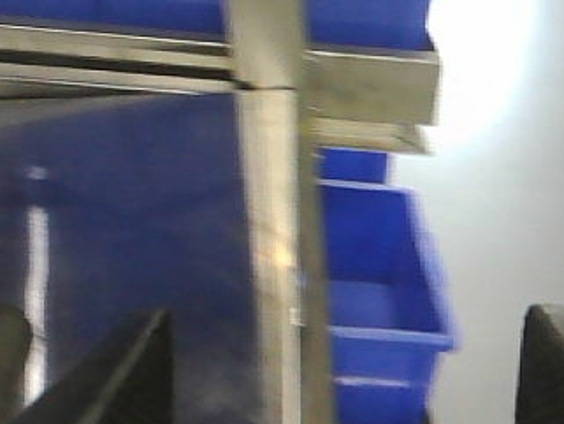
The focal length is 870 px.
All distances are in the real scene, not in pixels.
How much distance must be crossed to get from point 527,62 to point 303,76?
1.98m

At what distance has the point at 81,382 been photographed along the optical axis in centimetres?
9.8

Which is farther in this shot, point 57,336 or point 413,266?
point 413,266

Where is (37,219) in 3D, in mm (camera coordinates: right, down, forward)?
(-165, 4, 609)

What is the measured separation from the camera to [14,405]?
46.5 centimetres

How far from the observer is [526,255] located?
5.834 feet

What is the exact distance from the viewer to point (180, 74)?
31.25 inches

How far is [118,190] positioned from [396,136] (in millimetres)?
340

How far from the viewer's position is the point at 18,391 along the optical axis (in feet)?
1.55

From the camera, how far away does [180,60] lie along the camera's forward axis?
794mm

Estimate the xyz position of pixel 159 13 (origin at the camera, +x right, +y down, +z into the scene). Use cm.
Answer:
(-11.6, -18.9, 82.7)

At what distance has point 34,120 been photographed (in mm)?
730

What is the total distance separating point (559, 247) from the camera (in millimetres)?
1789

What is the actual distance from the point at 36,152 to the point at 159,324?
0.61m

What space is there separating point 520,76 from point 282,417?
7.274ft

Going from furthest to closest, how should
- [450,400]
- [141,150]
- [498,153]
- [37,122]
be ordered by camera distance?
[498,153] → [450,400] → [37,122] → [141,150]

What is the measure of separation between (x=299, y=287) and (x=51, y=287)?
15.0 cm

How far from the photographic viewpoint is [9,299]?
0.54 meters

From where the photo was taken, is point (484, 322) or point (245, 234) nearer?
point (245, 234)

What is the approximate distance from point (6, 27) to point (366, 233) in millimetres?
820

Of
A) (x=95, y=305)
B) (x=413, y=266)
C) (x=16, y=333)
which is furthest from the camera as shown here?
(x=413, y=266)

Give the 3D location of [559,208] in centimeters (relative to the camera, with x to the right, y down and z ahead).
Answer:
(61.7, -0.7, 190.4)

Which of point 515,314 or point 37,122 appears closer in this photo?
point 37,122
